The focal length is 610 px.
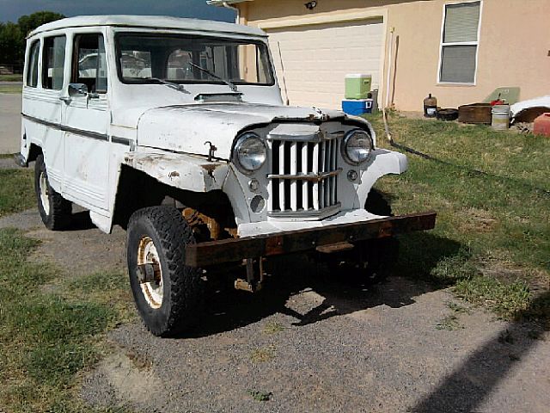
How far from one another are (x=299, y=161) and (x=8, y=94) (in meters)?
27.2

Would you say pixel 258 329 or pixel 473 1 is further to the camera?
pixel 473 1

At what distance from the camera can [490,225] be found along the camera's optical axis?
6.45m

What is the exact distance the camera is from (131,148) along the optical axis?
4.34 m

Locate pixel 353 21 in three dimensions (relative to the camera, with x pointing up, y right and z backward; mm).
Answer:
(4240, 1800, -13898)

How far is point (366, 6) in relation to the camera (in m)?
13.5

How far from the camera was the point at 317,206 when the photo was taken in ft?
13.1

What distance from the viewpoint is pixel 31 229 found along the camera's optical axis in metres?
6.46

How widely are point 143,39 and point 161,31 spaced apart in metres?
0.17

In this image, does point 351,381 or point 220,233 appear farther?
point 220,233

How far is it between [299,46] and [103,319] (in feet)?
40.6

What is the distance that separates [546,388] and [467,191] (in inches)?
181

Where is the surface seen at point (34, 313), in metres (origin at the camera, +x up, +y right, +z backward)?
(-0.74, -1.65, -4.18)

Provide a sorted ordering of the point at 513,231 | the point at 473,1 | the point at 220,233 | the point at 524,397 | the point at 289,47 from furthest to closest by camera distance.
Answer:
the point at 289,47, the point at 473,1, the point at 513,231, the point at 220,233, the point at 524,397

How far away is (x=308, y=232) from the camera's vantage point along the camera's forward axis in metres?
3.61

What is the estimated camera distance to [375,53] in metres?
13.6

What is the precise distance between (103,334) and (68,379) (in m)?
0.61

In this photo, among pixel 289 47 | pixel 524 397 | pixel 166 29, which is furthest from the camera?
pixel 289 47

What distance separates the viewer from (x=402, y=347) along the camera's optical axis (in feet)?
12.7

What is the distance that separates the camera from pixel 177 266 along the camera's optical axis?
3.63m

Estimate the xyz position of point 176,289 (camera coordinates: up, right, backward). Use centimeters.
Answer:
(-50, -59, -366)

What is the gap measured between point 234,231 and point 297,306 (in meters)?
0.96

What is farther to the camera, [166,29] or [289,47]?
[289,47]
